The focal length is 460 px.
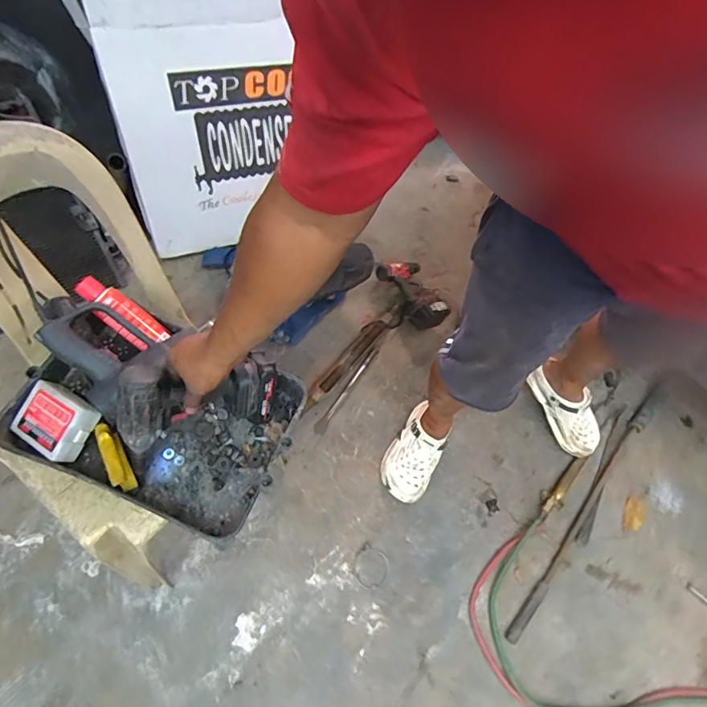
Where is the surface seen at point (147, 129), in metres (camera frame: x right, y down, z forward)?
(-0.514, -0.558, 1.142)

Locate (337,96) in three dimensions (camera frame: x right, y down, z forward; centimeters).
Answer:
(-1.0, -15.7, 27.9)

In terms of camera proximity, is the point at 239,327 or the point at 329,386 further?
the point at 329,386

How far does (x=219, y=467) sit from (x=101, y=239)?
86.8 cm

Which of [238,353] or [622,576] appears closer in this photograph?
[238,353]

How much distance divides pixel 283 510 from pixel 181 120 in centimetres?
102.3

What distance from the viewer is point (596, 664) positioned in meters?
1.038

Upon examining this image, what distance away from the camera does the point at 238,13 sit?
112.7 centimetres

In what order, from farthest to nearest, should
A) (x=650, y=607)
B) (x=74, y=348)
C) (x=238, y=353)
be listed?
(x=650, y=607) > (x=74, y=348) > (x=238, y=353)

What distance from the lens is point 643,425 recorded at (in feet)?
4.359

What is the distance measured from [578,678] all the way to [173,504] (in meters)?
0.971

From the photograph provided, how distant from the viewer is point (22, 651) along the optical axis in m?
0.897

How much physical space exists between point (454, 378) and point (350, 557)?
0.549 metres

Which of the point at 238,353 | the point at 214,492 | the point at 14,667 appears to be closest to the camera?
the point at 238,353

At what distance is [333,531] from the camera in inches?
43.77

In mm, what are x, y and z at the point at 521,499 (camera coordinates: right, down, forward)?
(443, 384, 1207)

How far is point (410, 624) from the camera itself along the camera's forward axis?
1035 mm

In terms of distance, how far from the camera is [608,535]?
1.197m

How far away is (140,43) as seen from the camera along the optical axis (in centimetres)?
104.0

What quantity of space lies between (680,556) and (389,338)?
0.949 m

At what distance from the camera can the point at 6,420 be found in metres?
0.662

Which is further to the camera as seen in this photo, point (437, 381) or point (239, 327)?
point (437, 381)

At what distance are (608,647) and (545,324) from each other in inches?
35.45
